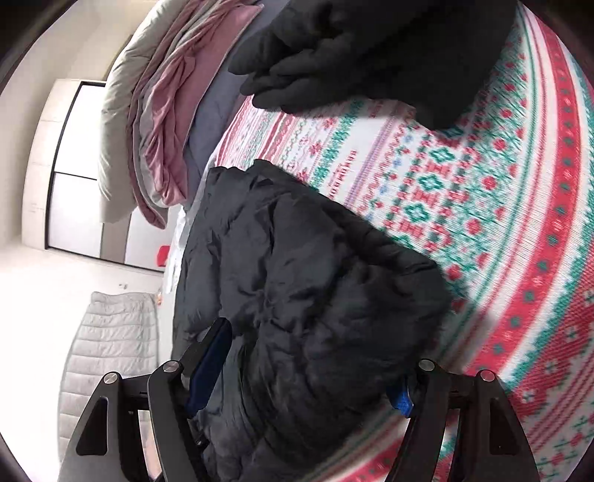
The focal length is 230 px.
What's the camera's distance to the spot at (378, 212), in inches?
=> From the lens, the spot at (378, 212) is about 4.8in away.
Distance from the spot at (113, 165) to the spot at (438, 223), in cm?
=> The straight-line distance between the spot at (438, 223) and the spot at (113, 165) is 72.8cm.
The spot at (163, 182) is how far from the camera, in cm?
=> The z-distance from the camera to the spot at (163, 182) is 52.8cm.
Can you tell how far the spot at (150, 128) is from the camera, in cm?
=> The spot at (150, 128) lies at roughly 43.8cm from the camera.
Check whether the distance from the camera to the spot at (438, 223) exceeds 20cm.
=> no
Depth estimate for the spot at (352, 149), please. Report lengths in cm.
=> The distance between the lens and the spot at (352, 149) is 14.7cm.
